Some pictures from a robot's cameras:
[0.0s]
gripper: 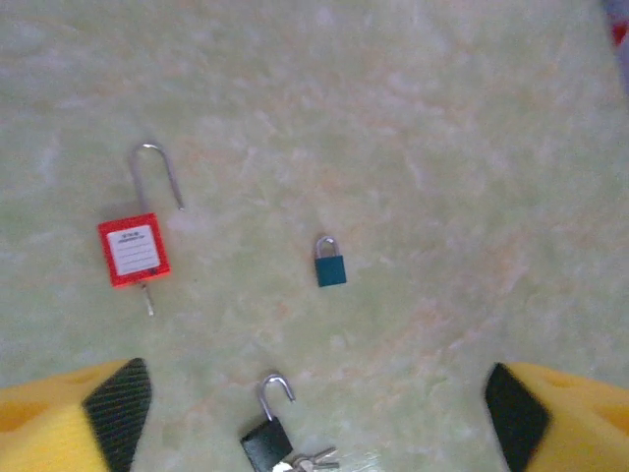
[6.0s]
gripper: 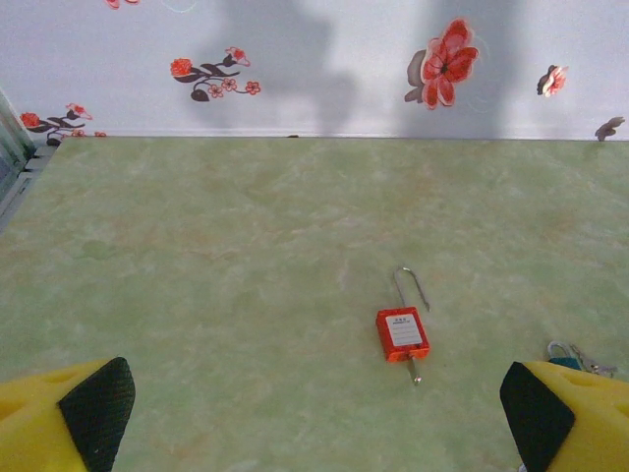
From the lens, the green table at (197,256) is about 433 mm away.
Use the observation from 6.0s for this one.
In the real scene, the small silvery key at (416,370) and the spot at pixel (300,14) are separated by 416 mm, point to point.
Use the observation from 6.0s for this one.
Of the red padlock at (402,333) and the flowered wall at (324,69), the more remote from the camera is the flowered wall.
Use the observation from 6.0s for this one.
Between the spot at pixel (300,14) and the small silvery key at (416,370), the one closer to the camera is the small silvery key at (416,370).
